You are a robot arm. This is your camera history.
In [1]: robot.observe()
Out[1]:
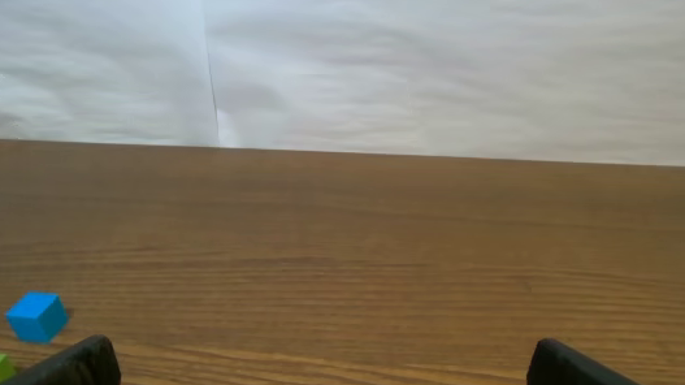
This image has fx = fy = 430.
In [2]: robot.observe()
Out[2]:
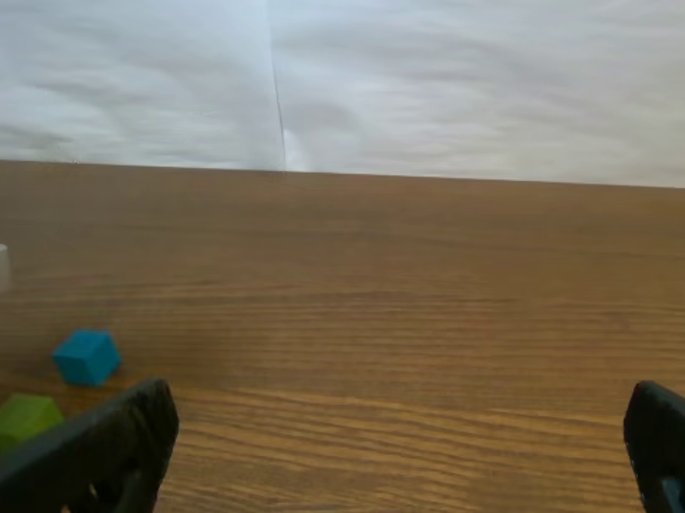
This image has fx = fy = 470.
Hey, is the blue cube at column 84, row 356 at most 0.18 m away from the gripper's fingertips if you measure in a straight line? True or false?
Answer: False.
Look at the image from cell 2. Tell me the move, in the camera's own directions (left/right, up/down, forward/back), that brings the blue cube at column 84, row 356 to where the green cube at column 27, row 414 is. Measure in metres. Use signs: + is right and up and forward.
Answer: [-0.003, -0.024, -0.045]
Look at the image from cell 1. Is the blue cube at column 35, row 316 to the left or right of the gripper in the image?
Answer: left
